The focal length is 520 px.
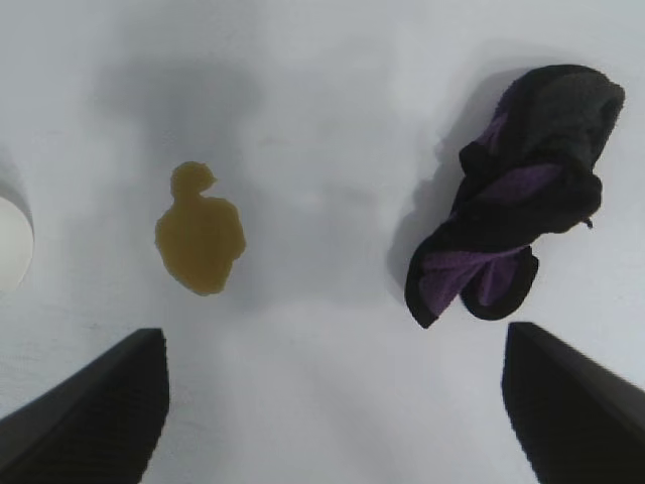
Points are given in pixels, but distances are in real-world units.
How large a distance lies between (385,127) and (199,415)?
0.669 ft

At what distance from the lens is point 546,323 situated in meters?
0.273

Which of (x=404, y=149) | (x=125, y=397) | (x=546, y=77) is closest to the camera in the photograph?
(x=125, y=397)

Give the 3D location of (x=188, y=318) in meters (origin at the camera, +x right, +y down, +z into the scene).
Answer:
(-0.084, 0.054, 0.318)

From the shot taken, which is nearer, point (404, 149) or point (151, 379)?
point (151, 379)

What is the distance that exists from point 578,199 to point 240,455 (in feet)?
0.757

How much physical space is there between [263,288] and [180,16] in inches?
7.06

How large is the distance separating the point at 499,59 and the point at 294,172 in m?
0.130

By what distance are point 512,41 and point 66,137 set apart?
0.281 meters

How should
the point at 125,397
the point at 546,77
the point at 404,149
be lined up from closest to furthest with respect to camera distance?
the point at 125,397 → the point at 546,77 → the point at 404,149

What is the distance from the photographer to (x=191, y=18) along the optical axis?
327 millimetres

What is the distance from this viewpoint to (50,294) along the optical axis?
339 millimetres

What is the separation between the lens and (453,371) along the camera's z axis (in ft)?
0.927

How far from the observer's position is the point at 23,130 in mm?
350

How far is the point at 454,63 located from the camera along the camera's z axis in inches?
11.41

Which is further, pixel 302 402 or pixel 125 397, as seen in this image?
pixel 302 402

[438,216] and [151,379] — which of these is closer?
[151,379]

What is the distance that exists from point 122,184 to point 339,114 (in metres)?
0.146

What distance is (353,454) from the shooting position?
29.2 cm

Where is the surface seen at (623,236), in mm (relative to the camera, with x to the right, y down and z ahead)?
(152, 3, 266)

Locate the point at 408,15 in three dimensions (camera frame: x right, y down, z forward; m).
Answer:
(0.047, -0.123, 0.297)

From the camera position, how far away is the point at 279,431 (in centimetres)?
30.2

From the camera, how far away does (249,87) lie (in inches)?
12.47
